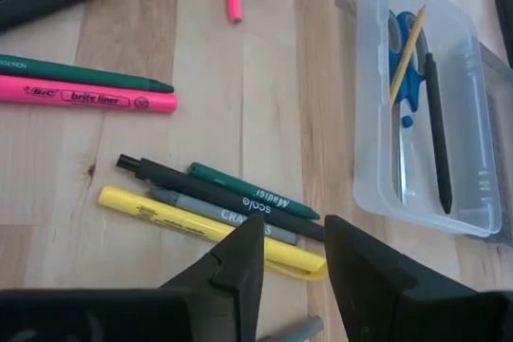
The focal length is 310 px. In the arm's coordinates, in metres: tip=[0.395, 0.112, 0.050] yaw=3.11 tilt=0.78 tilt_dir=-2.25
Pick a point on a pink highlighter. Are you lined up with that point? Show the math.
Pink highlighter: at (81, 95)
Going straight down, the gripper lands at: (221, 233)
Gap right in the picture: about -0.073 m
Gap up in the picture: about 0.057 m
Picture right, in the arm's axes = (cos(yaw), sin(yaw)) = (cos(3.11), sin(3.11)) = (-1.000, 0.032)
Picture up, in the arm's axes = (-sin(yaw), cos(yaw)) = (-0.032, -1.000)
Move = gap right * picture right + gap up * picture up = -0.073 * (-1.000, 0.032) + 0.057 * (-0.032, -1.000) = (0.071, -0.059) m
Target = tip + move = (0.395, 0.112) + (0.071, -0.059) = (0.466, 0.053) m
Distance to move = sqrt(0.071^2 + (-0.059)^2) = 0.092 m
Lined up (within 0.02 m)? 0.092 >= 0.02, so no
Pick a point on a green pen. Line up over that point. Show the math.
Green pen: at (235, 184)
Going straight down, the gripper lands at: (221, 233)
Gap right in the picture: about 0.004 m
Gap up in the picture: about 0.025 m
Picture right, in the arm's axes = (cos(yaw), sin(yaw)) = (cos(3.11), sin(3.11)) = (-1.000, 0.032)
Picture up, in the arm's axes = (-sin(yaw), cos(yaw)) = (-0.032, -1.000)
Move = gap right * picture right + gap up * picture up = 0.004 * (-1.000, 0.032) + 0.025 * (-0.032, -1.000) = (-0.005, -0.025) m
Target = tip + move = (0.395, 0.112) + (-0.005, -0.025) = (0.390, 0.087) m
Distance to move = sqrt((-0.005)^2 + (-0.025)^2) = 0.025 m
Lined up already (within 0.02 m)? 0.025 >= 0.02, so no
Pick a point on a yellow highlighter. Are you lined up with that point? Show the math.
Yellow highlighter: at (206, 233)
Going straight down, the gripper lands at: (221, 233)
Gap right in the picture: about -0.010 m
Gap up in the picture: about -0.001 m
Picture right, in the arm's axes = (cos(yaw), sin(yaw)) = (cos(3.11), sin(3.11)) = (-1.000, 0.032)
Picture up, in the arm's axes = (-sin(yaw), cos(yaw)) = (-0.032, -1.000)
Move = gap right * picture right + gap up * picture up = -0.010 * (-1.000, 0.032) + (-0.001) * (-0.032, -1.000) = (0.010, 0.001) m
Target = tip + move = (0.395, 0.112) + (0.010, 0.001) = (0.405, 0.113) m
Distance to move = sqrt(0.010^2 + 0.001^2) = 0.010 m
Lined up (within 0.02 m)? 0.010 < 0.02, so yes
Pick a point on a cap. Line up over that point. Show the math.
Cap: at (214, 194)
Going straight down, the gripper lands at: (221, 233)
Gap right in the picture: about -0.008 m
Gap up in the picture: about 0.019 m
Picture right, in the arm's axes = (cos(yaw), sin(yaw)) = (cos(3.11), sin(3.11)) = (-1.000, 0.032)
Picture up, in the arm's axes = (-sin(yaw), cos(yaw)) = (-0.032, -1.000)
Move = gap right * picture right + gap up * picture up = -0.008 * (-1.000, 0.032) + 0.019 * (-0.032, -1.000) = (0.007, -0.019) m
Target = tip + move = (0.395, 0.112) + (0.007, -0.019) = (0.402, 0.093) m
Distance to move = sqrt(0.007^2 + (-0.019)^2) = 0.02025 m
Lined up already (within 0.02 m)? 0.02025 >= 0.02, so no
